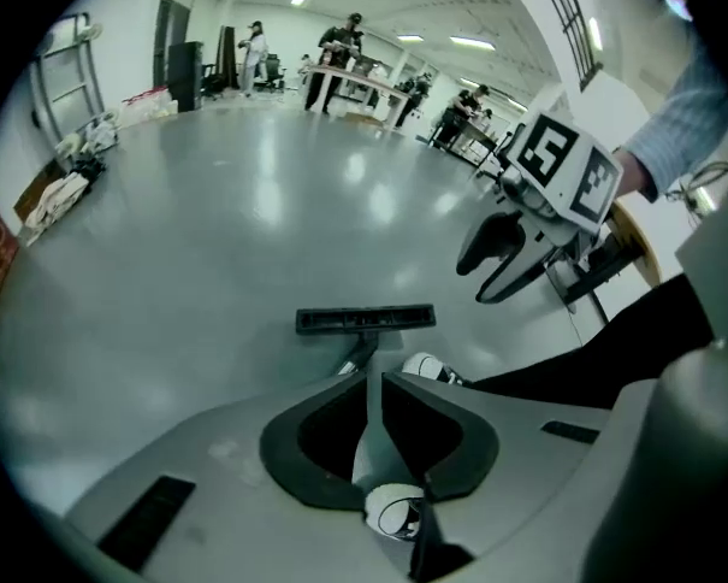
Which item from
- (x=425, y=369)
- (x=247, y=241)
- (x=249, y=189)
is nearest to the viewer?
(x=425, y=369)

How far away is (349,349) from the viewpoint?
345 mm

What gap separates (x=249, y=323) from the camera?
1.024ft

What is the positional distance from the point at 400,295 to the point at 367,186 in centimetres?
51.3

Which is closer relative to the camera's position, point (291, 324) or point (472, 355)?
point (291, 324)

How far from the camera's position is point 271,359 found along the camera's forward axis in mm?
294

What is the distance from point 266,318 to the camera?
32.7 centimetres

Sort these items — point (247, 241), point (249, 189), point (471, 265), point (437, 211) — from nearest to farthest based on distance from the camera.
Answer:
1. point (471, 265)
2. point (247, 241)
3. point (249, 189)
4. point (437, 211)

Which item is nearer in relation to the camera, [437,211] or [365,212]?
[365,212]

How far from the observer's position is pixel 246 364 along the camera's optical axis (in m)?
0.276

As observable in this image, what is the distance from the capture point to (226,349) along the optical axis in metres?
0.275

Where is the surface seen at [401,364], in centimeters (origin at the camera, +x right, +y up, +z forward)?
(7.6, -15.2, 35.9)

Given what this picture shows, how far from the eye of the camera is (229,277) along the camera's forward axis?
341mm

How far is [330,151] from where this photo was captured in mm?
803

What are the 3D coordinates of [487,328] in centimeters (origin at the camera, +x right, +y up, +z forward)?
(37.4, -11.4, 47.9)

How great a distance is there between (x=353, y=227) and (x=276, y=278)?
0.275 metres

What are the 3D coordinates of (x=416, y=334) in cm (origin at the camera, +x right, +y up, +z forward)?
(12.2, -10.0, 40.6)

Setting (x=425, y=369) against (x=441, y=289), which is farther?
(x=441, y=289)

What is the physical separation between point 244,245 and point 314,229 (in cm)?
18.4

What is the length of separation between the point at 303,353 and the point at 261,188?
537mm

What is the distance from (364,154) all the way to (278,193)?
650 mm

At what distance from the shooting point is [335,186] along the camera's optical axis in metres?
0.625

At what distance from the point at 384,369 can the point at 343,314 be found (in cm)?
13.8
